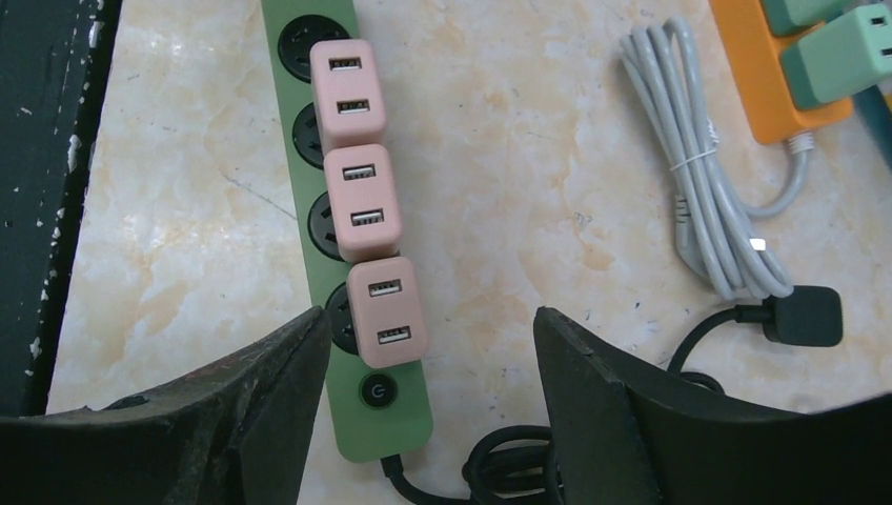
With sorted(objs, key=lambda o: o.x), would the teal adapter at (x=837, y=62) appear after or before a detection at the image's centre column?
after

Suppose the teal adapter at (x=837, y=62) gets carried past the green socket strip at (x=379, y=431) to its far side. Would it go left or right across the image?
left

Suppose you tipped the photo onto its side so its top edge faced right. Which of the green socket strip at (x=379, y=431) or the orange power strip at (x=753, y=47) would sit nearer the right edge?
the orange power strip

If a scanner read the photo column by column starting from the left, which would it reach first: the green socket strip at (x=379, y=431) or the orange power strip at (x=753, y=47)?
the green socket strip

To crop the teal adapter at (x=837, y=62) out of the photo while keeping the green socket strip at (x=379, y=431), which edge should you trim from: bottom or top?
top

